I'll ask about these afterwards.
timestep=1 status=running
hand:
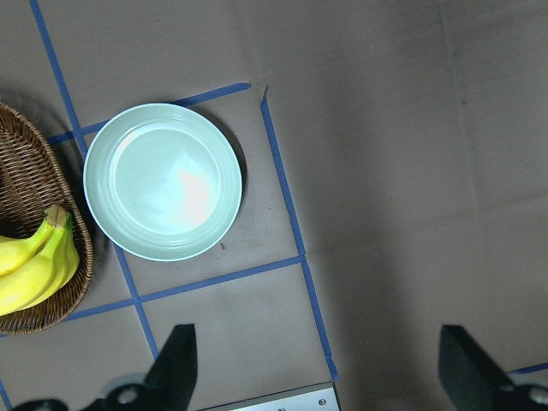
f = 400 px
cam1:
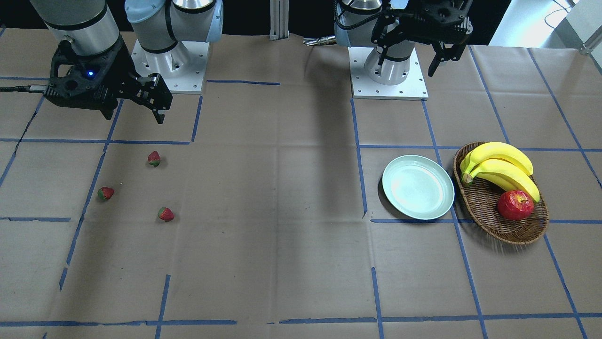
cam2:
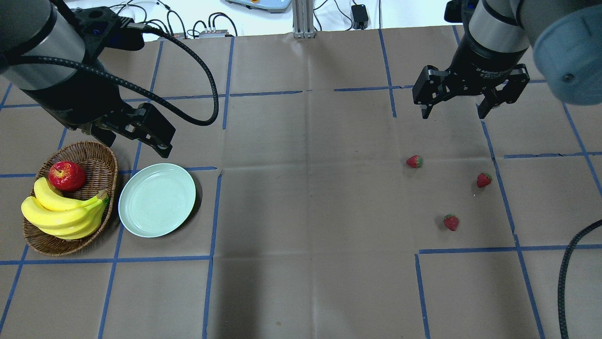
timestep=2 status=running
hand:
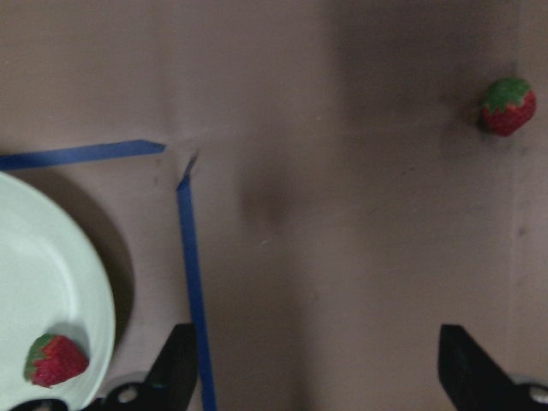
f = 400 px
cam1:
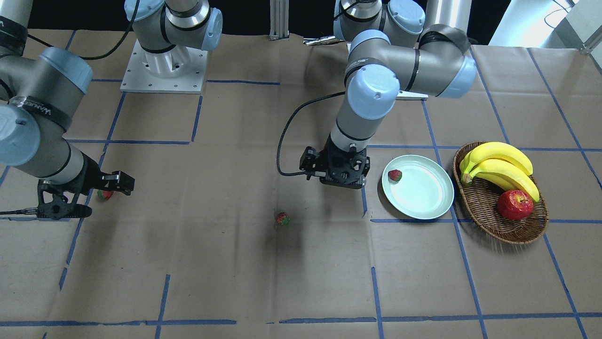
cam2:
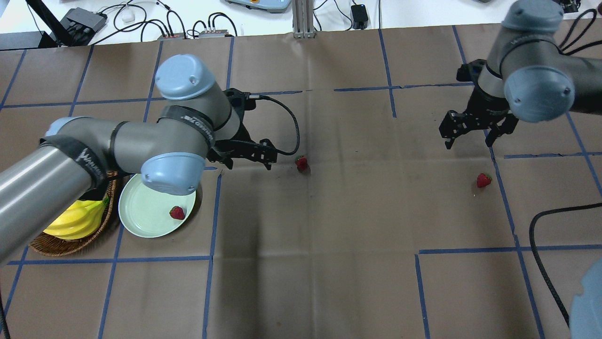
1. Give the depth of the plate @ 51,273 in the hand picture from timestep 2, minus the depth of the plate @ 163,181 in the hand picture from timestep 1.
-253 mm
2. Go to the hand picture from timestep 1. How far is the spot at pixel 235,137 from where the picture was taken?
approximately 504 mm
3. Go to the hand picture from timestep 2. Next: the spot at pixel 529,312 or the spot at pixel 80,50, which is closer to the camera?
the spot at pixel 80,50
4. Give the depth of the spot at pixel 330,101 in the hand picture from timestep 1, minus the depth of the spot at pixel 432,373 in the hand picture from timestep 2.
194 mm
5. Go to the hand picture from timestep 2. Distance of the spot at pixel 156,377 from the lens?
approximately 113 mm
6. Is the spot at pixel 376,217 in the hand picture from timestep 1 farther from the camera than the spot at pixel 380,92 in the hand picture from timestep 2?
yes
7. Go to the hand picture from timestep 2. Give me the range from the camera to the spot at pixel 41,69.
approximately 243 mm
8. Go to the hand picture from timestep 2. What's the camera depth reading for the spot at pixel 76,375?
approximately 261 mm
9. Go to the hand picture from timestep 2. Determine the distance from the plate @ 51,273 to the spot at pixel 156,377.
approximately 184 mm
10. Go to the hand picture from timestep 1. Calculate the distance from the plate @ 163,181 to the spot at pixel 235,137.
approximately 110 mm
